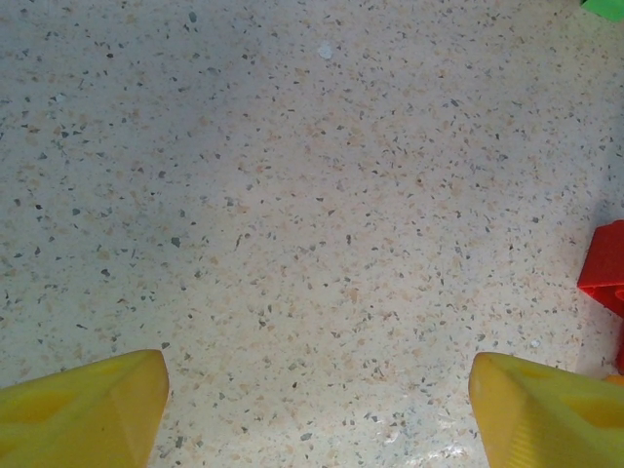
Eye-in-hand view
(1) I need to center on the red brick seen at x=604, y=268. Shift left or right?
Solution: I'm going with right.
